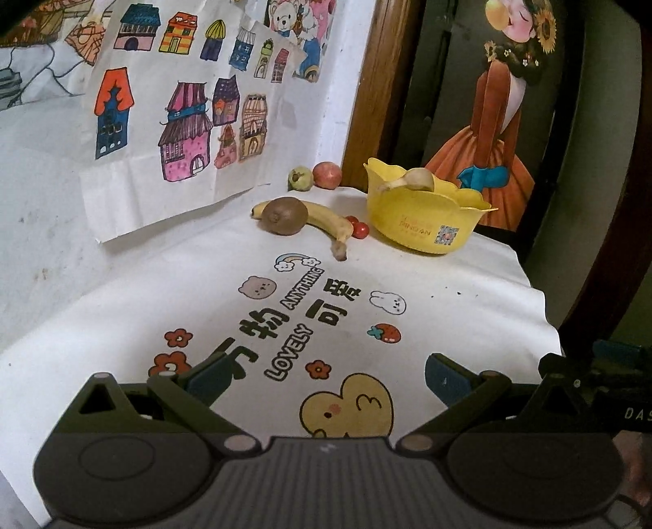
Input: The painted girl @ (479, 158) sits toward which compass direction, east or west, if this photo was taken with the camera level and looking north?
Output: east
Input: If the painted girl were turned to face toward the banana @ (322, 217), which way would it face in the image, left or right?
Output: left
